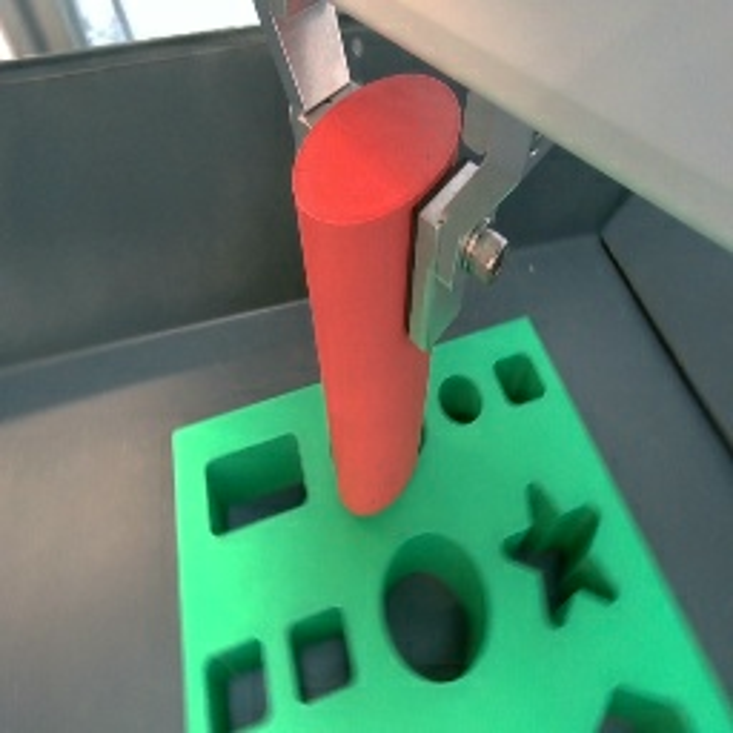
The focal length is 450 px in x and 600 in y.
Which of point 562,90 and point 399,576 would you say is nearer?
point 562,90

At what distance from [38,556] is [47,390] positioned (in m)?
0.097

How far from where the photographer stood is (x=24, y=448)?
0.989 feet

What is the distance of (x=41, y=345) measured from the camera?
0.329 meters

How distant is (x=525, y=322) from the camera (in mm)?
290

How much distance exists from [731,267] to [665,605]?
0.671ft

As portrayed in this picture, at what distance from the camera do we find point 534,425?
0.256m

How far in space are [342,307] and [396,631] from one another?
0.586 feet

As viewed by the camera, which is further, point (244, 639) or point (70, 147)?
point (70, 147)

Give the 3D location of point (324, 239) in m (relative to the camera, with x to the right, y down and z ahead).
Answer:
(-0.008, -0.023, 0.109)

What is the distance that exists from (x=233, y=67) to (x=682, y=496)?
35.4 centimetres

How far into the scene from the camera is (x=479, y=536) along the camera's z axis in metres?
0.227

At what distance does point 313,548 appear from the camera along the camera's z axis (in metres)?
0.224

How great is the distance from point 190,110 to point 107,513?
0.652 ft

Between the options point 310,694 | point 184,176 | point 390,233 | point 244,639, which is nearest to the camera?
point 390,233

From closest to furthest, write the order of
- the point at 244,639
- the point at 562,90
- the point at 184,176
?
the point at 562,90 → the point at 244,639 → the point at 184,176

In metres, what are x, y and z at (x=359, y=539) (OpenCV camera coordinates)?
(0.001, 0.066, 0.226)

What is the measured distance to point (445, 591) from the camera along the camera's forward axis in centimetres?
26.0

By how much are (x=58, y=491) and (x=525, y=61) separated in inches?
12.81

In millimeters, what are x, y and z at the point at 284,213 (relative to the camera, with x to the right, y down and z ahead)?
(-54, -84, 327)

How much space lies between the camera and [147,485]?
291 millimetres

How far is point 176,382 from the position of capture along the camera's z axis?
1.073 ft

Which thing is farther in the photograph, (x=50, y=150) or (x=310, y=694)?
(x=50, y=150)
